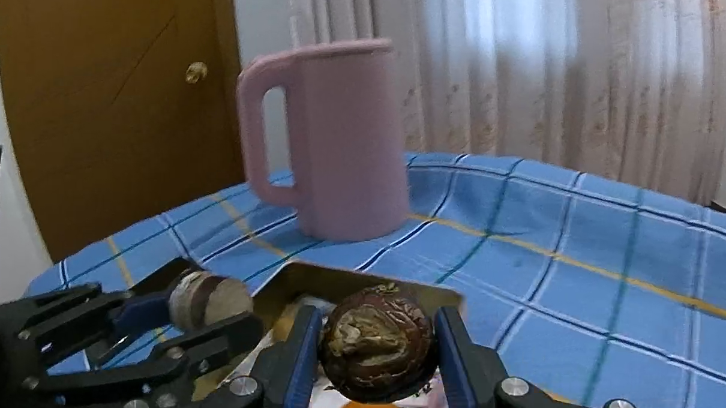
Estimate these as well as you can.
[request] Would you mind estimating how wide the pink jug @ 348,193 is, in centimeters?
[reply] 16.9 cm
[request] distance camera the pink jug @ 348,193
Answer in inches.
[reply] 15.4 in
